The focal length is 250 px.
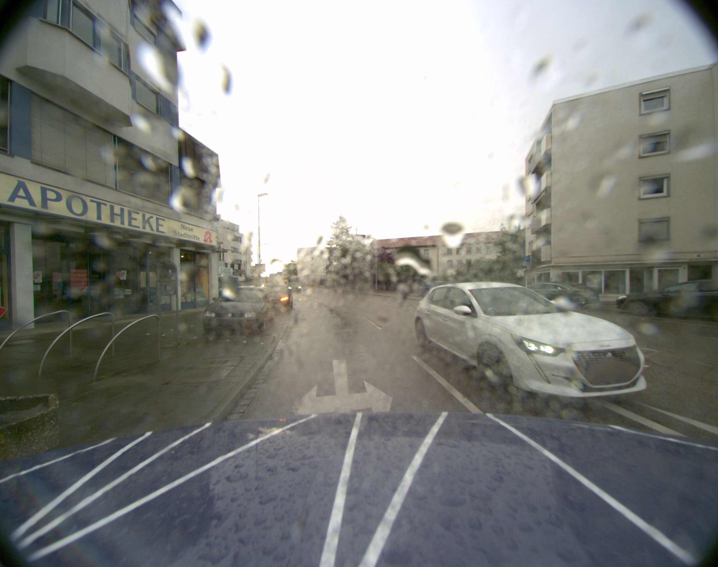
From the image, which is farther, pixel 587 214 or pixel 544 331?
pixel 587 214

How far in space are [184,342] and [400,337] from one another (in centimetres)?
600

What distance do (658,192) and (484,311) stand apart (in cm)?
2658

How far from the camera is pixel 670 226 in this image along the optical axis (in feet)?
52.6

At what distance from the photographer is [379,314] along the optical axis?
1216 cm

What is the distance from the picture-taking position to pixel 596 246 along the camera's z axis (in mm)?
17477

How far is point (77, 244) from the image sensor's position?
942 centimetres

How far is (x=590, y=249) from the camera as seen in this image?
57.7 feet

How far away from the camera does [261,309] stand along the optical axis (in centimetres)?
814

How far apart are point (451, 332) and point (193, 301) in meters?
13.8

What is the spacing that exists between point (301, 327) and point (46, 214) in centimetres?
827

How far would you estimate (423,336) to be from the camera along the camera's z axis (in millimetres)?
5533

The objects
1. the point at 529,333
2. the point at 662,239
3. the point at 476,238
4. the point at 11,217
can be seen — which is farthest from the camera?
the point at 476,238

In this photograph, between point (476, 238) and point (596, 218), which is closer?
point (596, 218)

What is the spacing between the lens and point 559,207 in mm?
18219

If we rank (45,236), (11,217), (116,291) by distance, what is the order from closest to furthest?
(11,217), (45,236), (116,291)

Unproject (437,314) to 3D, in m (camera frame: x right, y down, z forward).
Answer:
(1.53, 0.55, 4.99)

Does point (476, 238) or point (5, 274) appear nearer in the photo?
point (5, 274)

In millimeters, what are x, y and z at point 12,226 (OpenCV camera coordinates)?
(-9648, -1641, 6982)

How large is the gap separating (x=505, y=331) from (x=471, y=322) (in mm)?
545

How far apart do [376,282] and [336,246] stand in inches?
818

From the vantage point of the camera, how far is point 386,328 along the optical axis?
8.75 meters

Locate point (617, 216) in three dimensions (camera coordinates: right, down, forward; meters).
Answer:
(17.32, -4.69, 17.00)
